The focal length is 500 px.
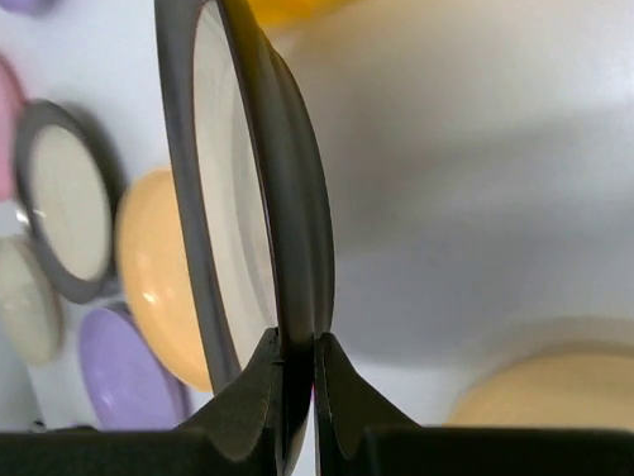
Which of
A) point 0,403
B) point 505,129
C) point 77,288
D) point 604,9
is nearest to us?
point 604,9

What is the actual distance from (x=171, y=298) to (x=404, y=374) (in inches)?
9.59

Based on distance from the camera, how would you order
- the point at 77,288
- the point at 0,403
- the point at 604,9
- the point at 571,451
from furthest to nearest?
the point at 0,403 → the point at 77,288 → the point at 604,9 → the point at 571,451

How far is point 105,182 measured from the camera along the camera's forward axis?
508 millimetres

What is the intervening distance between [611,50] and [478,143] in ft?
0.224

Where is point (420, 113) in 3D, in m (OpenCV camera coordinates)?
(0.057, -0.068, 0.277)

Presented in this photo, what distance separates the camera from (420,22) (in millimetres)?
267

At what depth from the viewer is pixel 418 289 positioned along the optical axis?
0.986 feet

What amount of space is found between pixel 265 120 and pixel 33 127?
545 millimetres

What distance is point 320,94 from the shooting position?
0.317 metres

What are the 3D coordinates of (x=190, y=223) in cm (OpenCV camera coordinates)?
(-6.5, -0.7, 25.6)

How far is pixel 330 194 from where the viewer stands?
1.065 feet

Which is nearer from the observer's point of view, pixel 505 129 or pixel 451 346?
pixel 505 129

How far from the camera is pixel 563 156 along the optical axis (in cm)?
23.6

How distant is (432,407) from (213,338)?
0.149 meters

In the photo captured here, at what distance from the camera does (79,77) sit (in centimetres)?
50.5

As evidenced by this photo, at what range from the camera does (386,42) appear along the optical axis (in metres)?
0.281

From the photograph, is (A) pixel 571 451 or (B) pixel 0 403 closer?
(A) pixel 571 451

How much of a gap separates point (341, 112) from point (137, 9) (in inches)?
9.06

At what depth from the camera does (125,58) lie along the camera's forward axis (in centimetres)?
44.6

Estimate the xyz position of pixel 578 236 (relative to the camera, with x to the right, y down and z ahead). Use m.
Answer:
(0.125, -0.001, 0.239)

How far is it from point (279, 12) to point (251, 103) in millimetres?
223

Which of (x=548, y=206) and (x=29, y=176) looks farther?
(x=29, y=176)
